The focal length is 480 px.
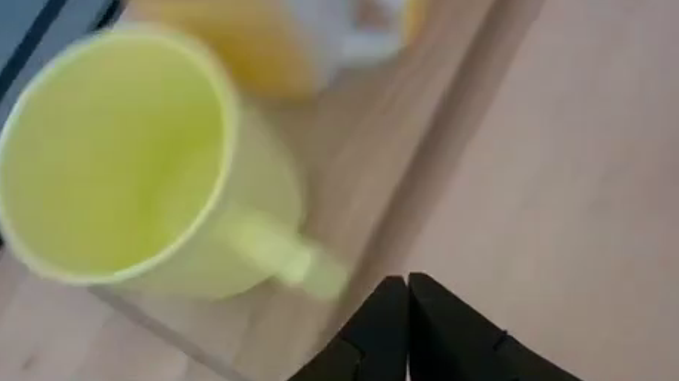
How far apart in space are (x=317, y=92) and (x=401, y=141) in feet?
0.163

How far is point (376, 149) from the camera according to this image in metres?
0.230

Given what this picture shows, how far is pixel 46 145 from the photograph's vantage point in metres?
0.168

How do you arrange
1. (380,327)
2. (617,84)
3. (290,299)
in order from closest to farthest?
(380,327) < (290,299) < (617,84)

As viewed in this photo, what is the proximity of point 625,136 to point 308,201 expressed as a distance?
171 millimetres

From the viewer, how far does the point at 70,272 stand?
150 millimetres

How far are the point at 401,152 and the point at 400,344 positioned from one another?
6.38 inches

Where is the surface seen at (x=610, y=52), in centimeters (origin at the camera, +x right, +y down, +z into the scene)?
(15.1, -7.7, 26.6)

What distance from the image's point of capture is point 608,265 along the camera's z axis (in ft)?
0.760

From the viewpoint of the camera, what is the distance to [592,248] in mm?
236

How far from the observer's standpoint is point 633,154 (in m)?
0.246

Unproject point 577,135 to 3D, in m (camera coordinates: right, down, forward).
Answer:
(0.128, -0.030, 0.256)

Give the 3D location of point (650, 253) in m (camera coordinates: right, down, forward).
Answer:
(0.154, 0.031, 0.229)

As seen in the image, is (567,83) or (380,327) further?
(567,83)

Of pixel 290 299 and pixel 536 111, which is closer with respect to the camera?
pixel 290 299

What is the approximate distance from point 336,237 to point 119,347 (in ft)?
0.503

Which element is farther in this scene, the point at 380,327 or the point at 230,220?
the point at 230,220

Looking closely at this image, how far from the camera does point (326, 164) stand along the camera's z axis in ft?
0.766

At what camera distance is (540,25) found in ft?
0.921

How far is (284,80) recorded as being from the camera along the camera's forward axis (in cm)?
21.7

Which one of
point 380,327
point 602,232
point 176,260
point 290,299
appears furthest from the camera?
point 602,232

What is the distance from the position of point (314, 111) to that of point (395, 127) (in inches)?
1.68

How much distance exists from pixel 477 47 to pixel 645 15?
110mm
